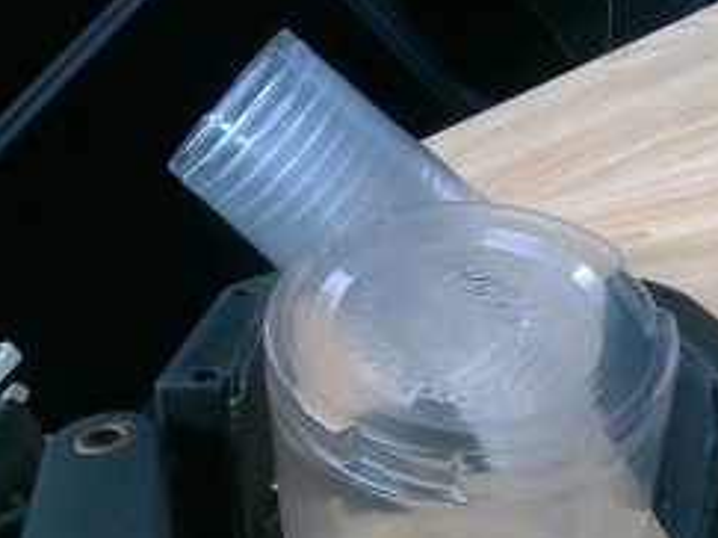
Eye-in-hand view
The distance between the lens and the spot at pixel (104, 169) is 116.6 centimeters.
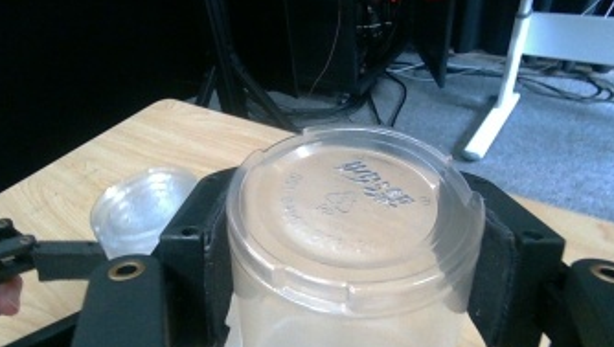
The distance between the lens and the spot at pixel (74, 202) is 47.9 centimeters.
